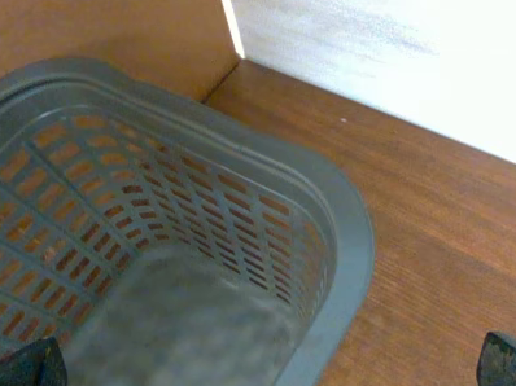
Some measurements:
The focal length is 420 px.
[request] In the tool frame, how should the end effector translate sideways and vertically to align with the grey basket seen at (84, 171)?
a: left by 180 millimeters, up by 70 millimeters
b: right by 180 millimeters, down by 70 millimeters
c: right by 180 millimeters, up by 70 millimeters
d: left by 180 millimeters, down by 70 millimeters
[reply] d: left by 180 millimeters, down by 70 millimeters
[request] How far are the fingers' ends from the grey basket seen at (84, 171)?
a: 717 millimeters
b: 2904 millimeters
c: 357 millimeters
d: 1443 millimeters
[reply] c: 357 millimeters
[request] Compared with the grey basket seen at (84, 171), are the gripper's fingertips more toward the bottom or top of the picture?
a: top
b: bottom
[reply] b: bottom
